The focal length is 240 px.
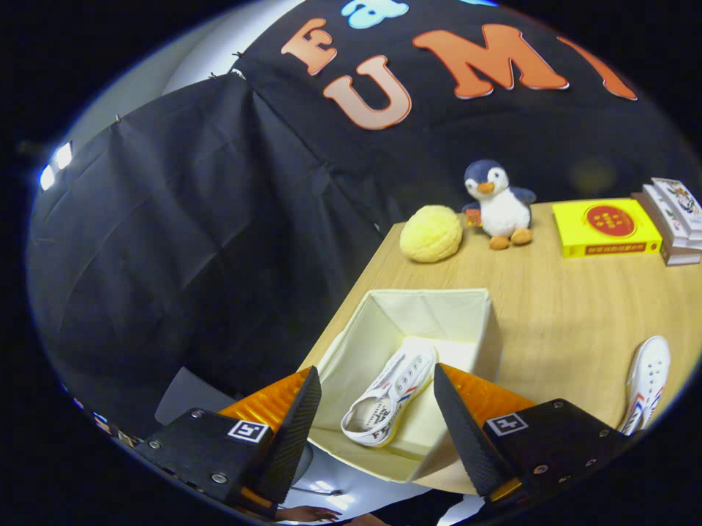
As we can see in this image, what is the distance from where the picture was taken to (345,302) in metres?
0.68

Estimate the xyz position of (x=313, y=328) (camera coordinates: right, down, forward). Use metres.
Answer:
(-0.180, 0.347, 1.072)

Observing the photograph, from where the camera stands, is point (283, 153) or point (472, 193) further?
point (283, 153)

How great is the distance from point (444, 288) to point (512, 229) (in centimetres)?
22.5

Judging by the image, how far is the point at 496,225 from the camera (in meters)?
0.47

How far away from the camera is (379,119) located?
27.99 inches

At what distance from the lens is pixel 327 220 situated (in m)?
1.03

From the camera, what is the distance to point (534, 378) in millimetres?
239

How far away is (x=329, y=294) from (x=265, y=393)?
1.01 metres

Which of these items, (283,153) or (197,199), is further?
(283,153)

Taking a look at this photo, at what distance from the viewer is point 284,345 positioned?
0.98m

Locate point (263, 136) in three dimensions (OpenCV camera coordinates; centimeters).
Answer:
(-40.5, -65.4, 88.7)

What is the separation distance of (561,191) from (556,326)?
0.54 m

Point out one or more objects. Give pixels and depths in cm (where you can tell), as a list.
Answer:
- penguin toy [499,205]: 44.3 cm
- yellow round plush [431,234]: 53.4 cm
- yellow flat box [602,229]
- open cream fabric storage box [473,314]: 27.0 cm
- wooden table [569,314]: 26.8 cm

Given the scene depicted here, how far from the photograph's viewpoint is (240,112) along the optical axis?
806 mm

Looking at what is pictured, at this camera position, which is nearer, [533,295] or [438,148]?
[533,295]

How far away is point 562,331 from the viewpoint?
0.26 metres

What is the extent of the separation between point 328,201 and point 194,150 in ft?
2.22
